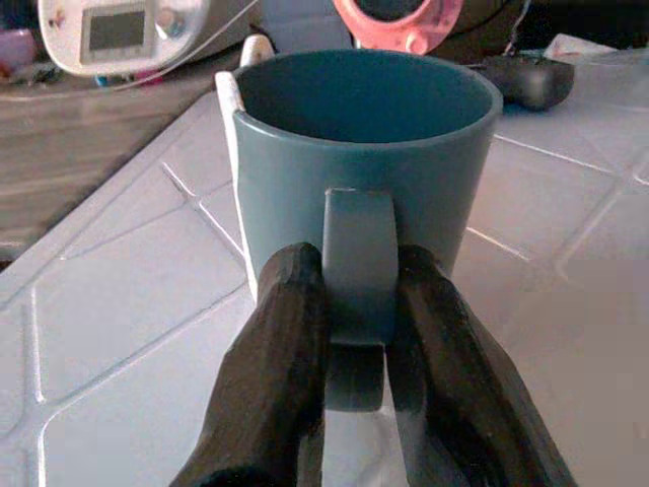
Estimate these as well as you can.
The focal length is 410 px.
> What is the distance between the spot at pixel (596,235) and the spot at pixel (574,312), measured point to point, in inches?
2.2 in
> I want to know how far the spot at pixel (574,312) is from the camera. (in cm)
15.6 cm
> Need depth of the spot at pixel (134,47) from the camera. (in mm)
545 mm
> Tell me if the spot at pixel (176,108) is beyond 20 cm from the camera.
yes
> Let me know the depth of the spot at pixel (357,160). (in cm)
8.5 cm
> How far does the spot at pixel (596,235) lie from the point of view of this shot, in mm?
191 mm
